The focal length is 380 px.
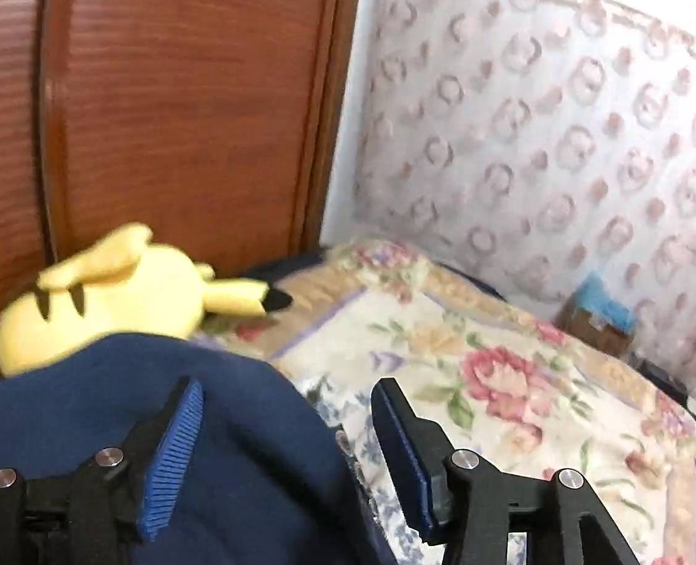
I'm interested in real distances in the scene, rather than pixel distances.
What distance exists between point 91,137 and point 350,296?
68.1cm

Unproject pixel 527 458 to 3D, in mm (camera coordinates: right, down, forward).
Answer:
(368, 338, 631)

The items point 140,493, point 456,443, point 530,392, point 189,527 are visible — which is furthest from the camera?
point 530,392

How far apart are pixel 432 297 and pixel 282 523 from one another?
993mm

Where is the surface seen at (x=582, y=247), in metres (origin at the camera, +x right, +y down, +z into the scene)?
(1.101, -0.159, 1.518)

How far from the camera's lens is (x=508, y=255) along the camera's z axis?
1721mm

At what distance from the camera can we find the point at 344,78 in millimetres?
1745

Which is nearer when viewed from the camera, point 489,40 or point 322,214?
point 489,40

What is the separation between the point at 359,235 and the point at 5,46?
1929 mm

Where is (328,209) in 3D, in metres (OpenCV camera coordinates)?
(-0.107, -0.430, 2.200)

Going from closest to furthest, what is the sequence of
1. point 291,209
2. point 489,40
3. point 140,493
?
point 140,493 < point 291,209 < point 489,40

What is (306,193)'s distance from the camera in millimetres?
1085

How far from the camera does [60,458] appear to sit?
0.362 feet

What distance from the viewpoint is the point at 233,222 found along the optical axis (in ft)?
2.894

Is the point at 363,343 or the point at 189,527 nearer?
the point at 189,527

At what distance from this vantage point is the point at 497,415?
72.6 cm

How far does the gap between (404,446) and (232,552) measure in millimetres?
71

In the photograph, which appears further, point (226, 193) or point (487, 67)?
point (487, 67)

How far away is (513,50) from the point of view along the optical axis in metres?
1.376

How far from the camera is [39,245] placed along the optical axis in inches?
20.03

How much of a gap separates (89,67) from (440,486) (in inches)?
26.50

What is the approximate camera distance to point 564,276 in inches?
62.81

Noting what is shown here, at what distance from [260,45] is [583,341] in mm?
1564
